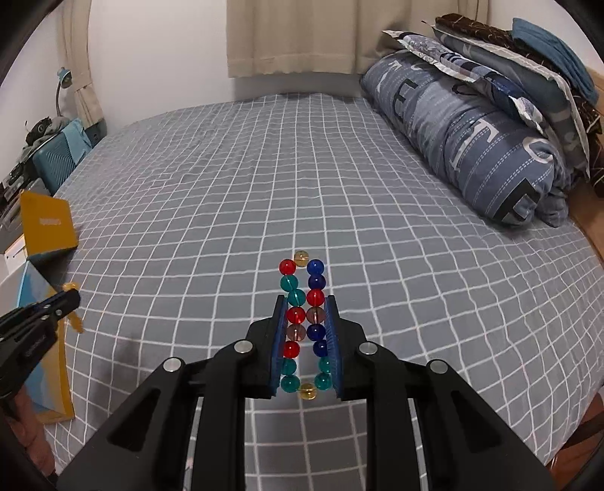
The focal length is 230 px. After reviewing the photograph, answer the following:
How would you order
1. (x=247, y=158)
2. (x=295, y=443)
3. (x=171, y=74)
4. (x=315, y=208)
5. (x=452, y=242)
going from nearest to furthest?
1. (x=295, y=443)
2. (x=452, y=242)
3. (x=315, y=208)
4. (x=247, y=158)
5. (x=171, y=74)

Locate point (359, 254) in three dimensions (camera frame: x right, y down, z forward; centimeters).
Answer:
(7.5, 1.3, 33.8)

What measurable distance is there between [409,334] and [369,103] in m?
0.986

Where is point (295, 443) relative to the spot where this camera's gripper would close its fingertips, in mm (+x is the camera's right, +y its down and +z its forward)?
(-14, 157, 36)

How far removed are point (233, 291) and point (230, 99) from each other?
1004 mm

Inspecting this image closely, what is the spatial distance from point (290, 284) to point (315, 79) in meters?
1.078

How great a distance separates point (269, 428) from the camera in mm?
176

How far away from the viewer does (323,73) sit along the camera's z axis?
2.773 feet

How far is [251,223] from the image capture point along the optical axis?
1.294 ft

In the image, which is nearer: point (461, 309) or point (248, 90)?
point (461, 309)

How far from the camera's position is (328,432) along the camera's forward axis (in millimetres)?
174

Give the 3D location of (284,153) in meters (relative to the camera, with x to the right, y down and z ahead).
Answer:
(-0.066, -0.258, 0.613)

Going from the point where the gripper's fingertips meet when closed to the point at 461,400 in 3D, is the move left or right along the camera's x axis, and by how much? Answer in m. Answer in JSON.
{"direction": "right", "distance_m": 0.043}

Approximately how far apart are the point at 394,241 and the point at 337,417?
0.884 feet

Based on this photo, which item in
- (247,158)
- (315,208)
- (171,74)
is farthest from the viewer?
(171,74)

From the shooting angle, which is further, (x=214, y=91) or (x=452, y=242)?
(x=214, y=91)

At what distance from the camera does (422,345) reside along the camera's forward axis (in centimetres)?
23.3

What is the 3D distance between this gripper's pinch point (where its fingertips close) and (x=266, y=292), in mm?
173

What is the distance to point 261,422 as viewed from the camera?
0.179 meters

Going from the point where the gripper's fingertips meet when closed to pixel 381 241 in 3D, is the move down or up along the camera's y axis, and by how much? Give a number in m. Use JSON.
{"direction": "up", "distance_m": 0.042}

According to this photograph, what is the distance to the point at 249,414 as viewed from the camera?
18.5 centimetres

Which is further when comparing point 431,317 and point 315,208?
point 315,208

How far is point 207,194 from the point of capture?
0.467 m

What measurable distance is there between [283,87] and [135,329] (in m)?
1.071

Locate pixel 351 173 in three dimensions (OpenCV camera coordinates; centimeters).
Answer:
(10.3, -17.1, 52.9)

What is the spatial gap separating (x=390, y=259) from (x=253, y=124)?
0.703 m

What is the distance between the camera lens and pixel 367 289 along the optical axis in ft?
0.961
